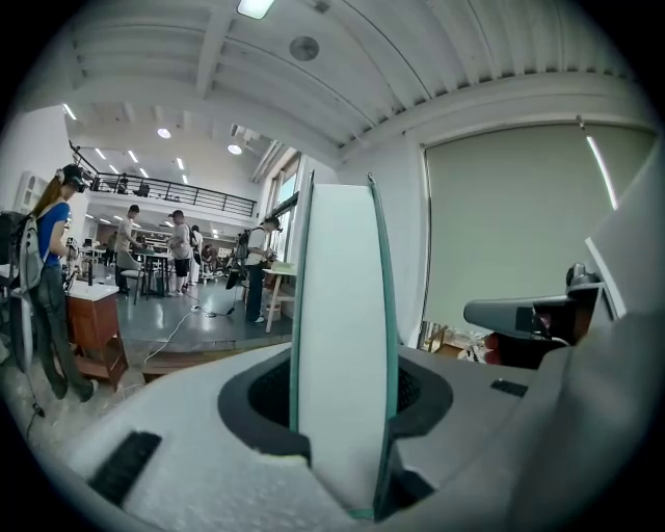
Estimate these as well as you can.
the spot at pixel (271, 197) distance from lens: 193.8 inches
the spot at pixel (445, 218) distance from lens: 46.1 inches
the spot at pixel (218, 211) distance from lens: 162.6 inches
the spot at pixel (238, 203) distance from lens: 176.0 inches
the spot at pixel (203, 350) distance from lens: 44.1 inches
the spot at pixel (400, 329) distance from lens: 46.7 inches
